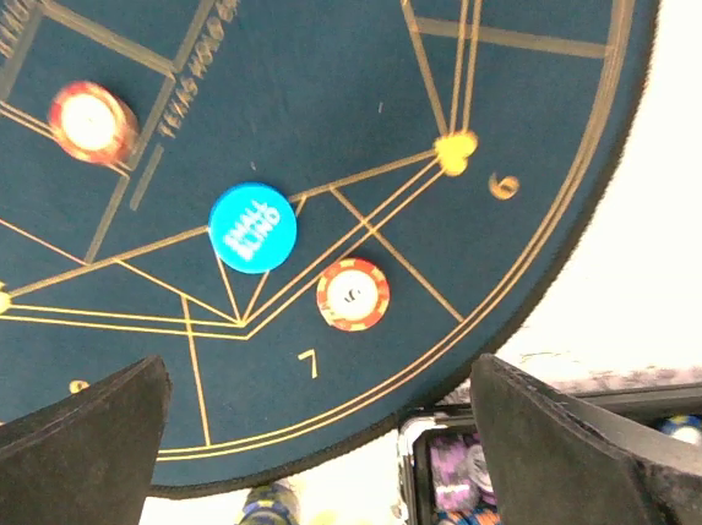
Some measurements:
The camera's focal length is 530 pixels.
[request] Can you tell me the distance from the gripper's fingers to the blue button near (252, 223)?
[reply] Around 17.0 cm to the blue button near (252, 223).
